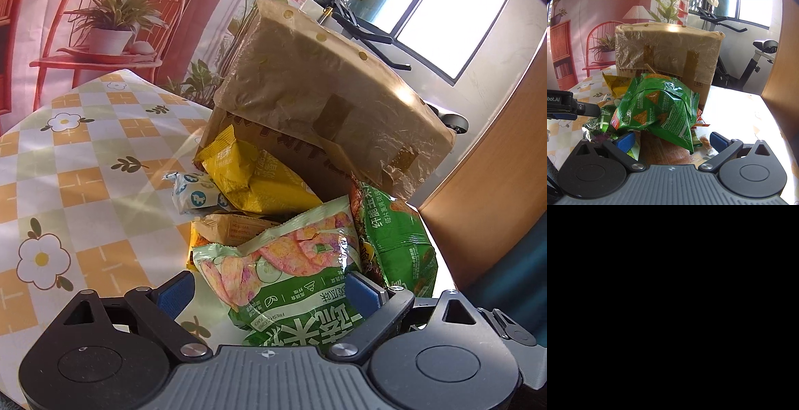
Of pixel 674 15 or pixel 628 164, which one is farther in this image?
pixel 674 15

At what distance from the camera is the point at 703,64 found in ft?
0.837

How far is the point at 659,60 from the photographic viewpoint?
280mm

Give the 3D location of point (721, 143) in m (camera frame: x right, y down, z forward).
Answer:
(0.047, 0.038, 0.101)

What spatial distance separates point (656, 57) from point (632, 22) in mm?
744

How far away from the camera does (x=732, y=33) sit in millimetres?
1058

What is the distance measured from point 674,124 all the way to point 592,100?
1.173 ft

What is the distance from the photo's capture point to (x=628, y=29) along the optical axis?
25.4 cm

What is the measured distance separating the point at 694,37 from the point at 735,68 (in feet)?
3.964

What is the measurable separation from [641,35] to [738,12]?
60.14 inches

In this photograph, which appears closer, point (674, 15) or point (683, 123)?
point (683, 123)

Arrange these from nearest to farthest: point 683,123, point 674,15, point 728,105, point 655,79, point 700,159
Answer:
point 683,123
point 655,79
point 700,159
point 728,105
point 674,15

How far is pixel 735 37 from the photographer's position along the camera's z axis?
1.047 metres

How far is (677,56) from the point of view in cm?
26.2

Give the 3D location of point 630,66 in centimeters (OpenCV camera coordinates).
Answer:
(-11.8, -10.8, 31.2)

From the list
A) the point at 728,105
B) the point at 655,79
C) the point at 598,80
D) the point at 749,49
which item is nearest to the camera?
the point at 655,79

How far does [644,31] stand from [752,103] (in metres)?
0.483

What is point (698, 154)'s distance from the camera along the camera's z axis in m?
0.227

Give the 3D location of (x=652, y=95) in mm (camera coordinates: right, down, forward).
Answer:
(-22, -10, 131)

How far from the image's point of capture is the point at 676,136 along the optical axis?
0.402 ft

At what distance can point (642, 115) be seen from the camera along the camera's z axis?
12.6 cm

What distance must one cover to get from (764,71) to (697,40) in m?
1.072

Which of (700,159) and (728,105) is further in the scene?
(728,105)
